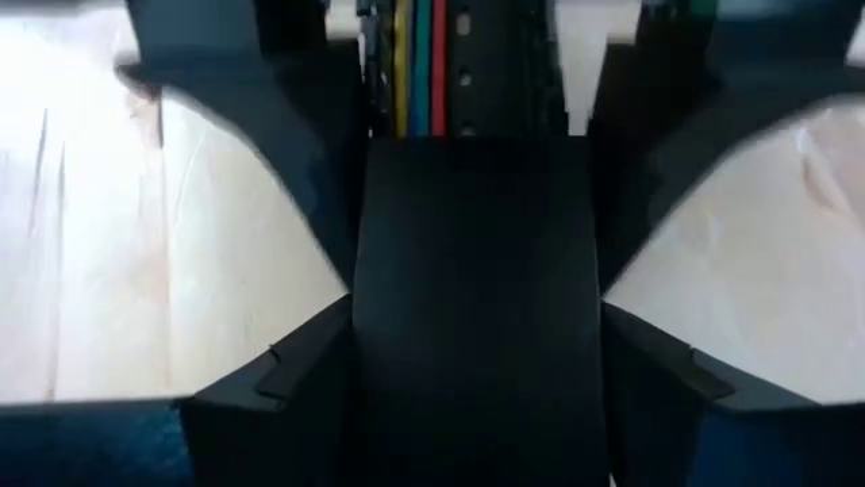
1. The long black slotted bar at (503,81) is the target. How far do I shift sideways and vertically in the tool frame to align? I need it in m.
Move the gripper 0.008 metres to the right and 0.055 metres up.
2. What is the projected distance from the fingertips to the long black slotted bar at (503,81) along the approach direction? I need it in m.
Estimated 0.021 metres.
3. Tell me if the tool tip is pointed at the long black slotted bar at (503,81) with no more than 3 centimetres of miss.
no
